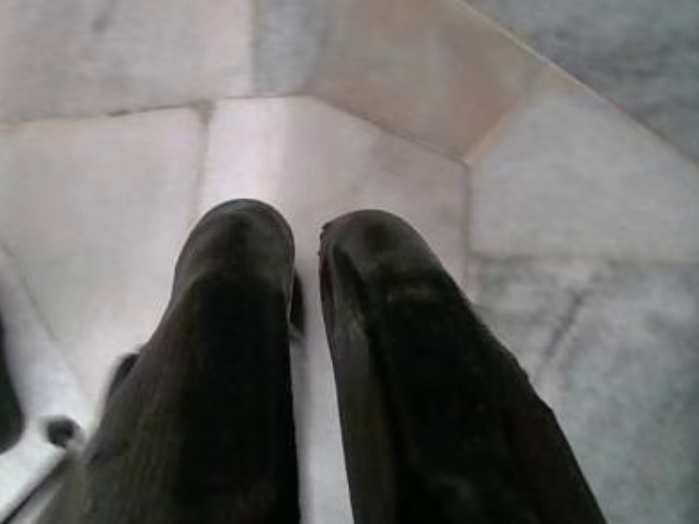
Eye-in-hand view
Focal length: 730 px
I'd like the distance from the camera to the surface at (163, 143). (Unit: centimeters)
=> 62.4
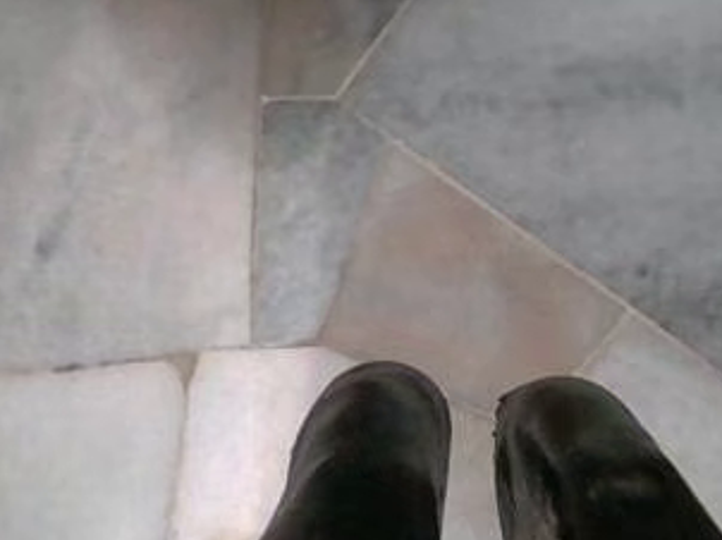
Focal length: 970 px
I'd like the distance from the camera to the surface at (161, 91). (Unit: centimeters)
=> 67.6
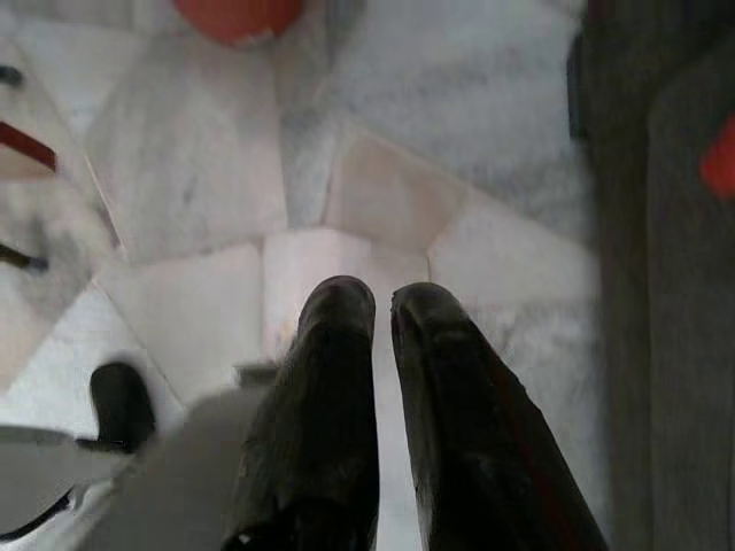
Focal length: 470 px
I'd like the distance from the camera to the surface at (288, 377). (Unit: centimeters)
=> 6.5
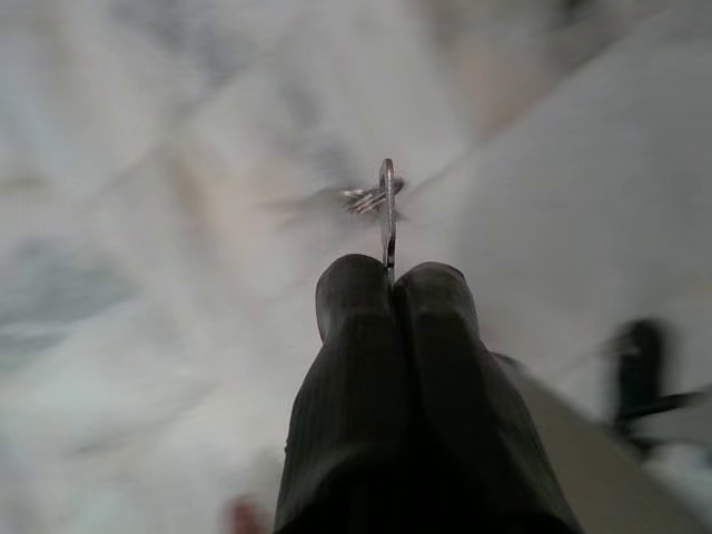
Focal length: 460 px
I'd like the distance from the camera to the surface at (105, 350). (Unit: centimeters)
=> 87.9
